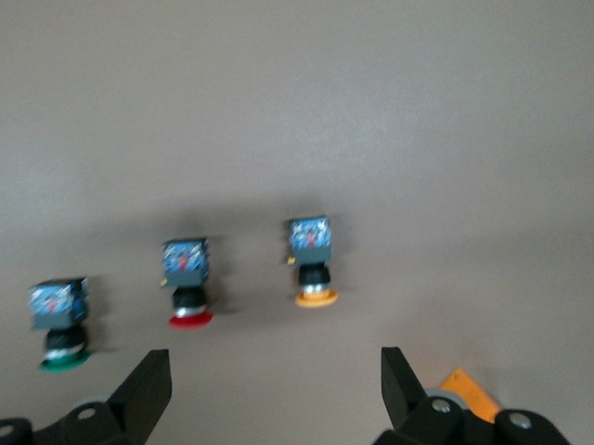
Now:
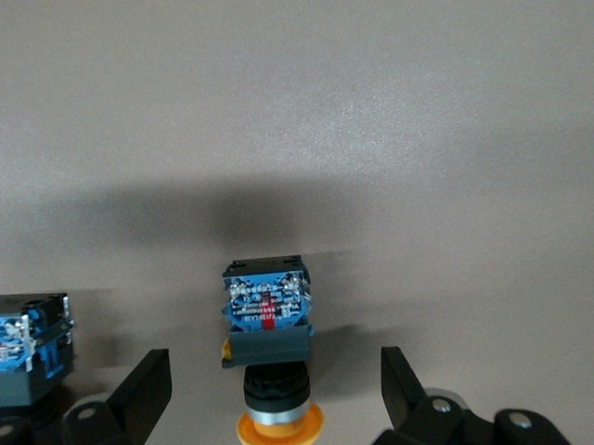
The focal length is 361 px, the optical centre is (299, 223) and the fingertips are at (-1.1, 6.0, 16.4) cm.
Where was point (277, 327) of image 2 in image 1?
[315, 245]
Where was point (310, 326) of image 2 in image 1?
[331, 248]
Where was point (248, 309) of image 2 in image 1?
[302, 237]
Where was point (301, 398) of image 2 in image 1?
[326, 279]
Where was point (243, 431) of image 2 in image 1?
[297, 299]
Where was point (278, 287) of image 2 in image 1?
[316, 226]
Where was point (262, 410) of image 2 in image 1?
[307, 285]
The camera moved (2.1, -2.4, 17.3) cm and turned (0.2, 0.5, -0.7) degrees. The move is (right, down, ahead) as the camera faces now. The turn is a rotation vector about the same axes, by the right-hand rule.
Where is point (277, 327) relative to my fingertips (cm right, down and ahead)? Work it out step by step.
In image 1: (315, 245)
Lens distortion: small
With the camera's turn undone = (315, 245) rotated by (-0.2, -0.5, 0.7) degrees = (312, 246)
Disparity in y = 246 - 327 = -81 px
Pixels from centre = 246 - 223 = 23 px
Depth = (focal length * move down - pixels from centre * move ahead) / disparity = (361 * (-2.4) - 23 * 17.3) / (-81) = (-866.4 - 397.9) / (-81) = -1264.3 / (-81) = 15.6 cm
Right of the camera = (x - centre x) * depth / focal length = (277 - 299) * 15.6 / 361 = -1.0 cm
Down from the camera = (y - centre y) * depth / focal length = (327 - 223) * 15.6 / 361 = 4.5 cm
From the fingertips = (right, down, depth) - fingertips = (-1.0, 4.5, 15.6) - (-1.1, 6.0, 16.4) = (0.1, -1.5, -0.8) cm
Between the fingers? maybe
